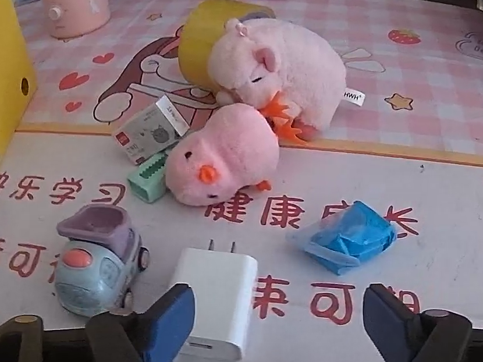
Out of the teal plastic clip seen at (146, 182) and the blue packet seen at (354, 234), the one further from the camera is the teal plastic clip.
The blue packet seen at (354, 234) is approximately 4.7 cm in width.
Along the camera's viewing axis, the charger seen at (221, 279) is 21.1 cm out.
